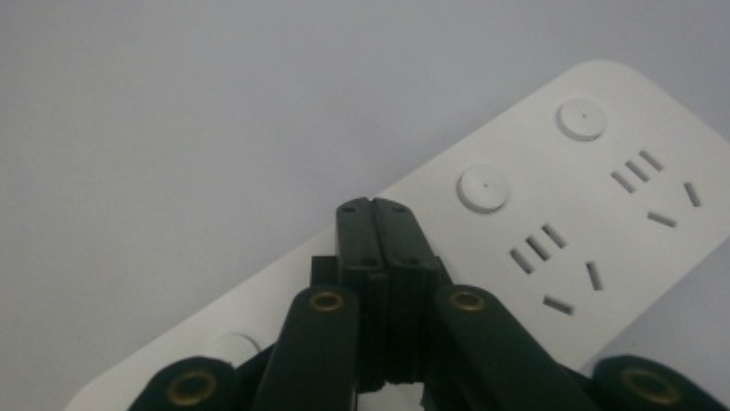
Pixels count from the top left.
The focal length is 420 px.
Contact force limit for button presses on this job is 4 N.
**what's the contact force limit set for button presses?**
The button press force limit is 4 N.

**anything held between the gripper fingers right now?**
No, nothing visible between them

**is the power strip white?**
Yes, it's white

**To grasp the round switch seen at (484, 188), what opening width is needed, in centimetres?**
1.5 centimeters

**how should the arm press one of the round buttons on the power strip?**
Closed fingertips, straight down, gently

